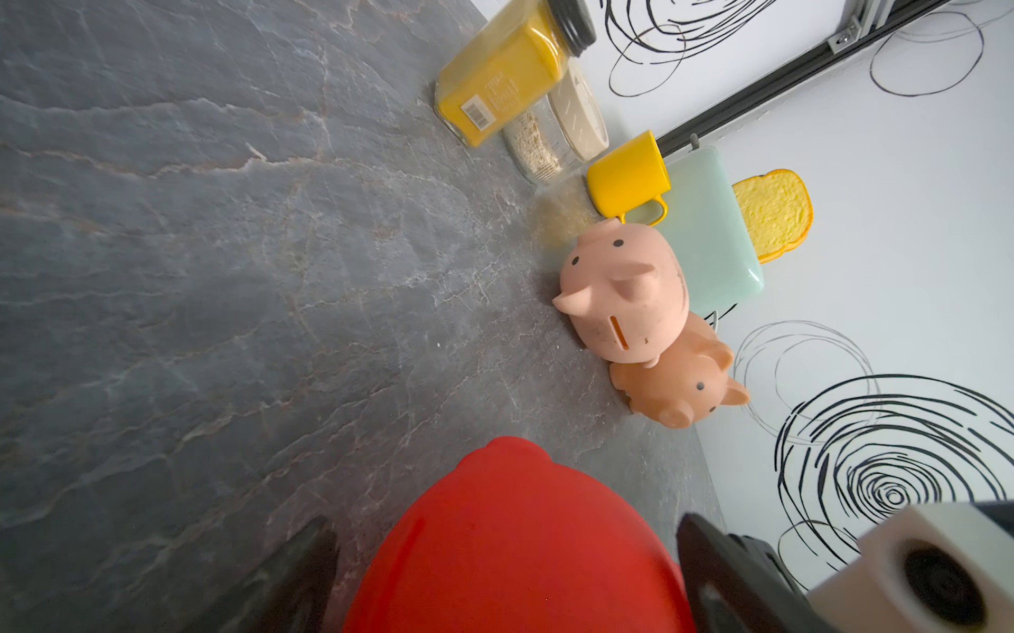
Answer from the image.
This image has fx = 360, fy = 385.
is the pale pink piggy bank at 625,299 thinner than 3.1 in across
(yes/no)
No

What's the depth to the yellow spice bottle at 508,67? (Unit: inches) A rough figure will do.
9 in

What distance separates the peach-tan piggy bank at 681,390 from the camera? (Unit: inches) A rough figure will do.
13 in

